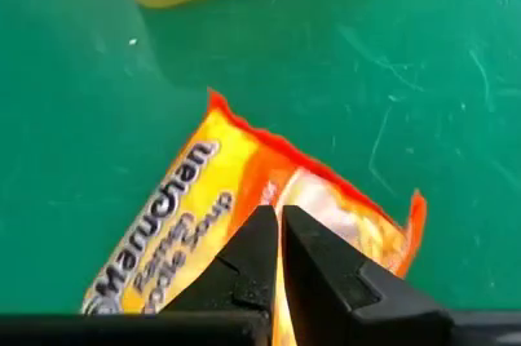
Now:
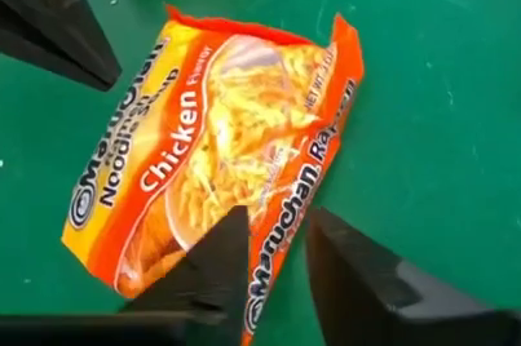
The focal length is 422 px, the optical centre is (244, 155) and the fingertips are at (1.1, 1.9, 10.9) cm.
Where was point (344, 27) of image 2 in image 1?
[419, 204]
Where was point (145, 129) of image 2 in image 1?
[192, 266]
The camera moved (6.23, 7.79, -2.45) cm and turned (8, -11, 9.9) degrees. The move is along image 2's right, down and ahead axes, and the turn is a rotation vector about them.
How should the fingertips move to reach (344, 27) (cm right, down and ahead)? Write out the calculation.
Match in image 1: (419, 204)
Lens distortion: small
With the camera's turn undone = (419, 204) rotated by (-8, 11, -9.9) degrees = (541, 231)
Parallax in y = 231 - 27 = 204 px
Pixels from centre = 231 - 155 = 76 px
Depth = (focal length * move down - pixels from centre * move ahead) / parallax = (422 * 7.79 - 76 * (-2.45)) / 204 = (3287.38 - (-186.2)) / 204 = 3473.58 / 204 = 17.0 cm
Right of the camera = (x - centre x) * depth / focal length = (344 - 244) * 17.0 / 422 = 4.0 cm
Down from the camera = (y - centre y) * depth / focal length = (27 - 155) * 17.0 / 422 = -5.2 cm
Offset = (right, down, depth) - fingertips = (4.0, -5.2, 17.0) - (1.1, 1.9, 10.9) = (2.9, -7.1, 6.1) cm
Between the fingers? no
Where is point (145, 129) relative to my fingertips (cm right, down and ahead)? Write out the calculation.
Match in image 1: (192, 266)
Lens distortion: small
With the camera's turn undone = (192, 266) rotated by (-8, 11, -9.9) degrees = (299, 332)
Parallax in y = 332 - 129 = 203 px
Pixels from centre = 332 - 155 = 177 px
Depth = (focal length * move down - pixels from centre * move ahead) / parallax = (422 * 7.79 - 177 * (-2.45)) / 203 = (3287.38 - (-433.65)) / 203 = 3721.03 / 203 = 18.3 cm
Right of the camera = (x - centre x) * depth / focal length = (145 - 244) * 18.3 / 422 = -4.3 cm
Down from the camera = (y - centre y) * depth / focal length = (129 - 155) * 18.3 / 422 = -1.1 cm
Offset = (right, down, depth) - fingertips = (-4.3, -1.1, 18.3) - (1.1, 1.9, 10.9) = (-5.4, -3.0, 7.4) cm
Between the fingers? no
